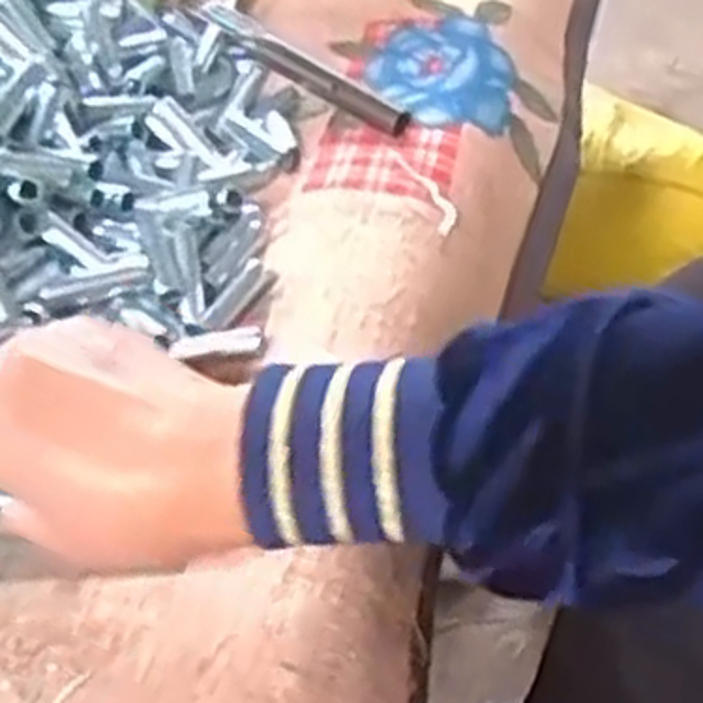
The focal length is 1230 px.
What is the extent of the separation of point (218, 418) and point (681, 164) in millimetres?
996

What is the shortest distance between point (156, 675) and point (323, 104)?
35.6cm

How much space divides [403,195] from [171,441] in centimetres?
24.7

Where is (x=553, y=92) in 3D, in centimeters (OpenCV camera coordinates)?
(12.4, -15.7, 74.7)

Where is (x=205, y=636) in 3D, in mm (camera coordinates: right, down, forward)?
(-49, 95, 413)

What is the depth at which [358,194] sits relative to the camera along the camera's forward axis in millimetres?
599

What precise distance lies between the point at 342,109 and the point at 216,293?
15.9 cm

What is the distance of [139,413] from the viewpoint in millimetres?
398

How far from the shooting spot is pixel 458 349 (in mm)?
368

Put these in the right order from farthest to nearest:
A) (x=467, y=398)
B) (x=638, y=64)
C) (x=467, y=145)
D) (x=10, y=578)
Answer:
(x=638, y=64)
(x=467, y=145)
(x=10, y=578)
(x=467, y=398)

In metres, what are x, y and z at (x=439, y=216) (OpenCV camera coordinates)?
(0.043, -0.065, 0.593)

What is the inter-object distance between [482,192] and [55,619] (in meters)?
0.315

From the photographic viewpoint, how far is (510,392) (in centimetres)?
34.9

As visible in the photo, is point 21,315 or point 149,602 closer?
point 149,602

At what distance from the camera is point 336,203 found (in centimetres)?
59.4

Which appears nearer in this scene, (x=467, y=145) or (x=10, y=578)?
(x=10, y=578)

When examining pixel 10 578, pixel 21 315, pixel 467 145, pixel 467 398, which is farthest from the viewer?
pixel 467 145

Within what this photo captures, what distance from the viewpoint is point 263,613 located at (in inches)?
16.38

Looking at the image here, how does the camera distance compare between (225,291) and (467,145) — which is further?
(467,145)

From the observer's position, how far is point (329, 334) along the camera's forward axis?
0.526m

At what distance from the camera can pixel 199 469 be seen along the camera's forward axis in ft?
1.270

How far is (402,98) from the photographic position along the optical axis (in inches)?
26.26

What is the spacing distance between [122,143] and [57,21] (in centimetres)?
9.1
